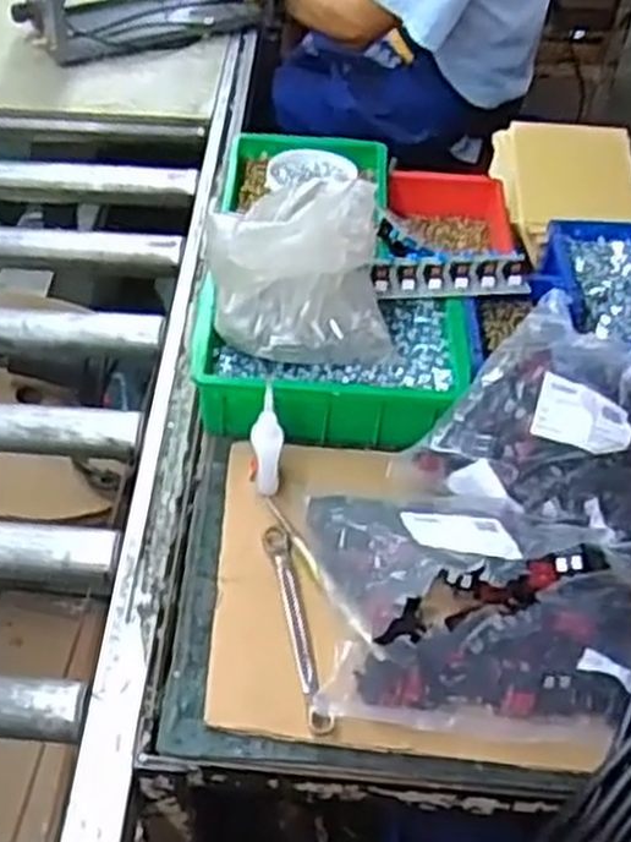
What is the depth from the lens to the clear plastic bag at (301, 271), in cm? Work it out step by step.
Edge pixels: (312, 179), (311, 365)
Real span across the view: about 16.9 cm
Apparent span = sqrt((312 - 311)^2 + (365 - 179)^2) = 186 px
Focal length: about 970 px
Depth = focal length * real span / apparent span = 970 * 16.9 / 186 = 88.1 cm
